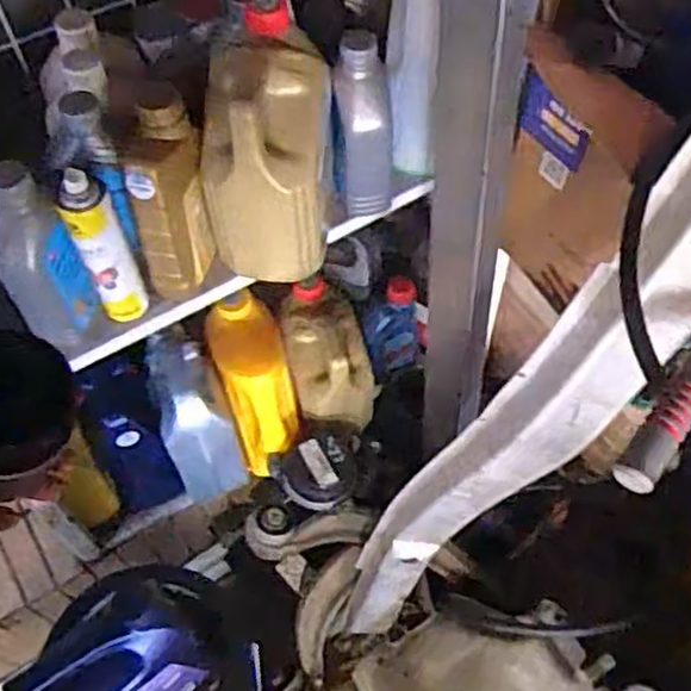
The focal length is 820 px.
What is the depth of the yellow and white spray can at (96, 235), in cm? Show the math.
Edge pixels: (65, 167), (137, 319)
Actual size ≈ 17.6 cm
Apparent size = √((137 − 65)² + (319 − 167)²) = 168 px
Depth = focal length × actual size / apparent size = 820 × 17.6 / 168 = 85.9 cm
